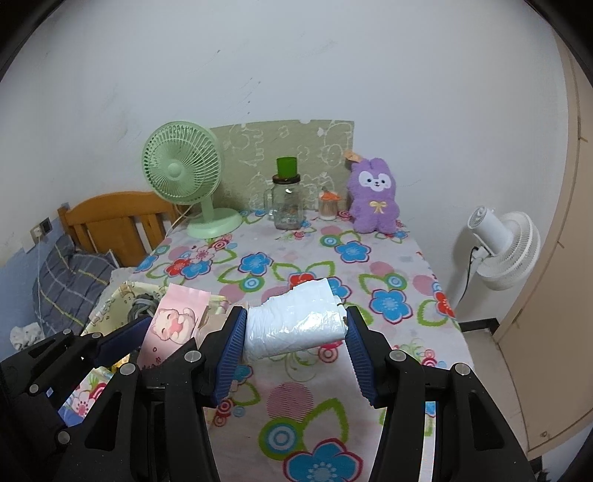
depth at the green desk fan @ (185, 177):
46.0 cm
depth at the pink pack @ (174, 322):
13.6 cm
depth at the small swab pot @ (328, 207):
63.1 cm
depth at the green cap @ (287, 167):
53.1 cm
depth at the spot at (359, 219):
57.4 cm
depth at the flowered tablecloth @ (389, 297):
38.8 cm
